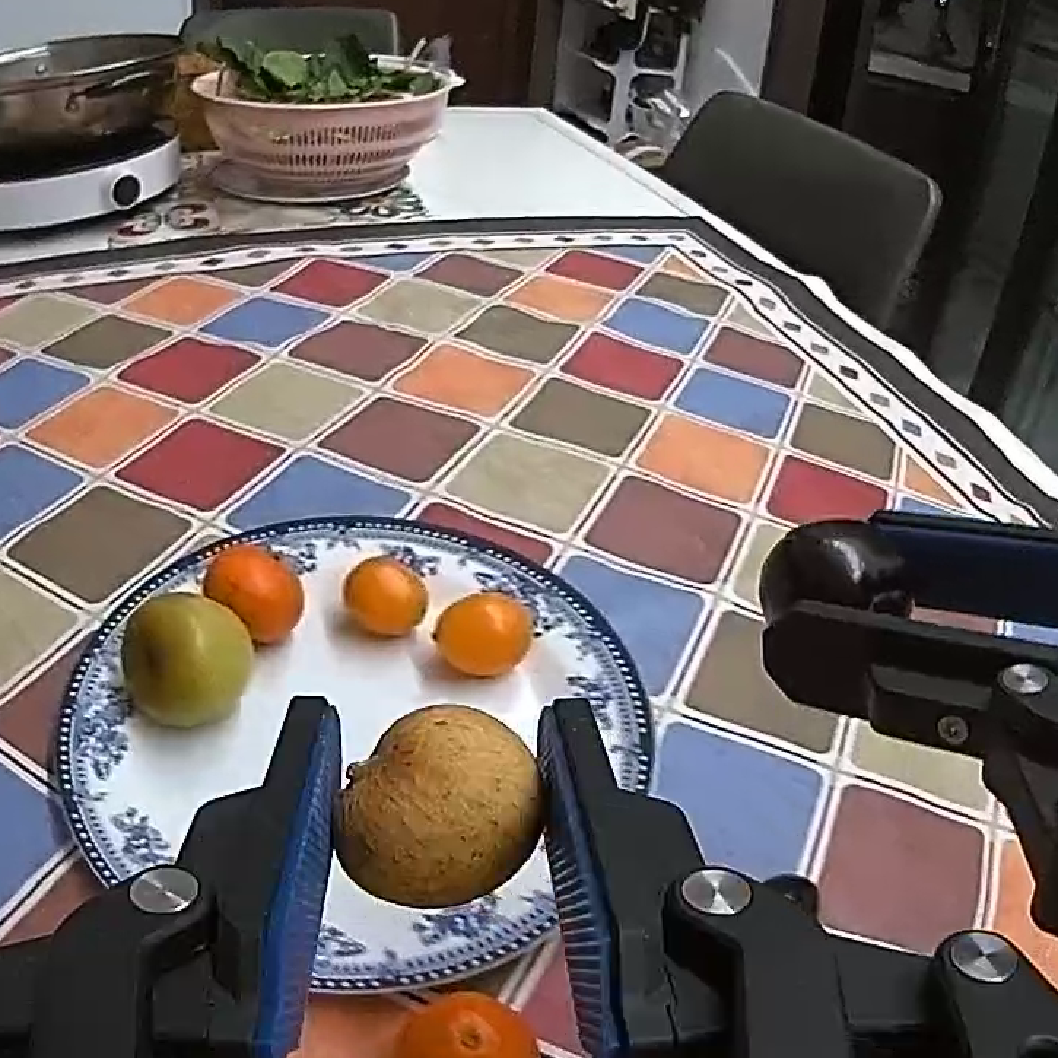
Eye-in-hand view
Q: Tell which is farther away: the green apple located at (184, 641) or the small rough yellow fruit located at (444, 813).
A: green apple
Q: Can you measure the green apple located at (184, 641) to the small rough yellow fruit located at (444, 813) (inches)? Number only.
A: 8.5
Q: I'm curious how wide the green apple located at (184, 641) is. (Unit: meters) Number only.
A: 0.047
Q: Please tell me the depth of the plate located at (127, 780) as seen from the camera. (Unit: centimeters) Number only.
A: 28.8
